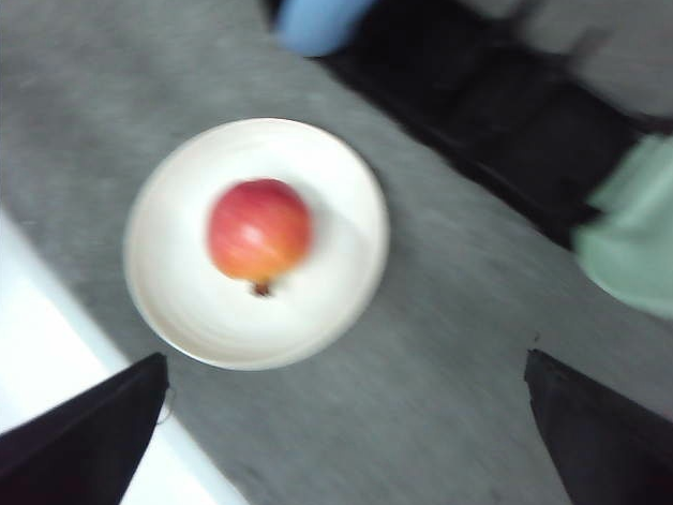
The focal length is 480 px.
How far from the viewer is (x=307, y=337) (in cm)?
36.3

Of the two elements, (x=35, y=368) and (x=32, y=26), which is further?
(x=32, y=26)

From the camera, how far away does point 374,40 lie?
0.40 metres

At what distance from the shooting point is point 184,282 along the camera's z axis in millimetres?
389

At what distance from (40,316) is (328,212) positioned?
0.818 ft

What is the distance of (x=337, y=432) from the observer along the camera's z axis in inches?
14.09

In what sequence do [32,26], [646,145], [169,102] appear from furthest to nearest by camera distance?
[32,26] → [169,102] → [646,145]

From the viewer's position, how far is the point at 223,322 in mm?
379

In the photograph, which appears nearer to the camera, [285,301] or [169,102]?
[285,301]

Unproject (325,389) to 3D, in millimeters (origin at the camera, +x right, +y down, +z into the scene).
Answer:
(-8, 104, 366)

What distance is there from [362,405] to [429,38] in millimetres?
305

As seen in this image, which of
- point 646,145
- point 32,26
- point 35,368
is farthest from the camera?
point 32,26

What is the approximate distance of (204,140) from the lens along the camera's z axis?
1.310 ft

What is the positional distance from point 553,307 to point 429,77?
209mm

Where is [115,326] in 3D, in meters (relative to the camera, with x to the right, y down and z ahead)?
(-0.177, 0.059, 0.394)

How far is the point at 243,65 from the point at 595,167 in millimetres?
309

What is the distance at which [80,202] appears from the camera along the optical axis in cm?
42.3

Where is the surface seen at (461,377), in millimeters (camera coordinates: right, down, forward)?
(93, 93, 358)

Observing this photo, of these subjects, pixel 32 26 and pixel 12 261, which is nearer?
pixel 12 261

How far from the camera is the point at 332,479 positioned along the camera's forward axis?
0.35 meters

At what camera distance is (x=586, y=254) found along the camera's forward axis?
32.5cm

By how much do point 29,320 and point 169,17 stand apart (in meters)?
0.30

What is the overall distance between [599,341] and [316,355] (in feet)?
0.69
